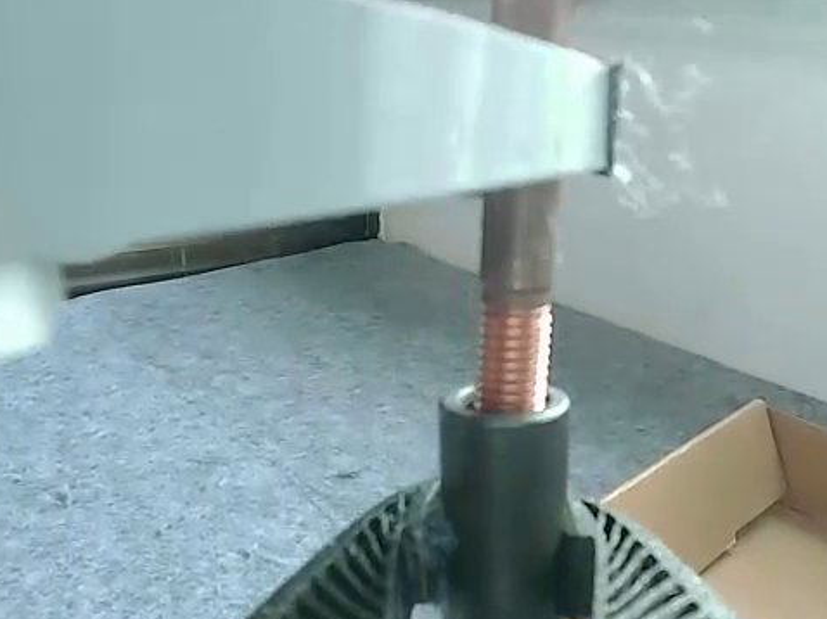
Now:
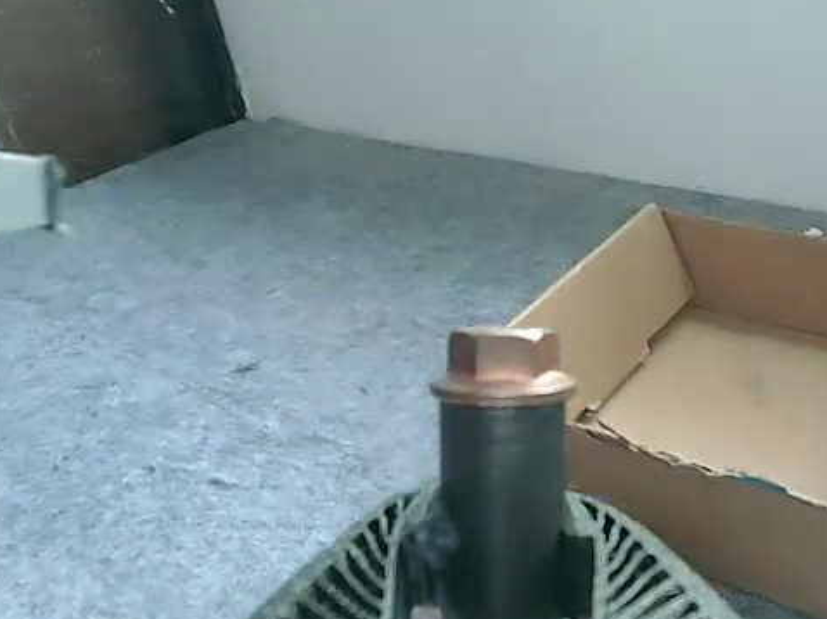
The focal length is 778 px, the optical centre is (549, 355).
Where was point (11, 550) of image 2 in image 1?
[105, 606]
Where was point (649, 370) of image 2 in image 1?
[734, 561]
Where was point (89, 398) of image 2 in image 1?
[199, 473]
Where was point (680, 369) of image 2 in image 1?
[767, 567]
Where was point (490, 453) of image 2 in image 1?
moved
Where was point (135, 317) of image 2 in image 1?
[254, 403]
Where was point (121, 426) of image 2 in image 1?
[226, 506]
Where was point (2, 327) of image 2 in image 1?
[132, 387]
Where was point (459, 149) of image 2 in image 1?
[570, 305]
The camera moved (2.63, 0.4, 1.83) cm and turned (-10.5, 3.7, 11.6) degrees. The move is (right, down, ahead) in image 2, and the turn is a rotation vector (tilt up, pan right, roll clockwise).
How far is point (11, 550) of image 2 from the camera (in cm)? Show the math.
In image 1: (105, 606)
Lens distortion: small
Corrected for the turn = (105, 606) rotated by (10.5, -3.7, -11.6) degrees = (107, 549)
Parallax in x = 107 - 11 = 96 px
Pixels from centre = 107 - 549 = -442 px
Depth = (focal length × move right - pixels from centre × move ahead) / parallax = (778 × 2.63 - (-442) × 1.83) / 96 = (2046.14 - (-808.86)) / 96 = 2855 / 96 = 29.7 cm
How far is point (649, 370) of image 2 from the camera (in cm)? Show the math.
In image 1: (734, 561)
Lens distortion: small
Corrected for the turn = (734, 561) rotated by (10.5, -3.7, -11.6) degrees = (700, 379)
Parallax in x = 700 - 649 = 51 px
Pixels from centre = 700 - 549 = 151 px
Depth = (focal length × move right - pixels from centre × move ahead) / parallax = (778 × 2.63 - 151 × 1.83) / 51 = (2046.14 - 276.33) / 51 = 1769.81 / 51 = 34.7 cm
